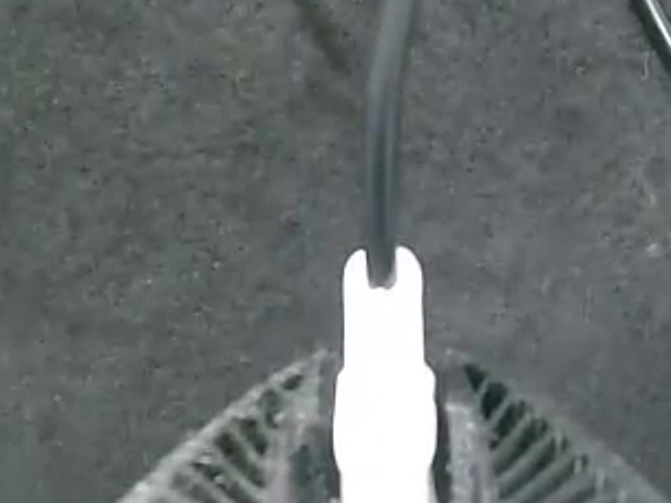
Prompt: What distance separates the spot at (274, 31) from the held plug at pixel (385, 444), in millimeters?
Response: about 109 mm

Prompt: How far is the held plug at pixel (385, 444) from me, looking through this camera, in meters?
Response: about 0.123 m

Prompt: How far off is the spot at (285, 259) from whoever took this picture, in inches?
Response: about 7.8 in

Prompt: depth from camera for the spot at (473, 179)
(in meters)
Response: about 0.197 m

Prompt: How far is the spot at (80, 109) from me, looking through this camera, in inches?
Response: about 8.2 in

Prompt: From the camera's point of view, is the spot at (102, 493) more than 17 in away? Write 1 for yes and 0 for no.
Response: 0

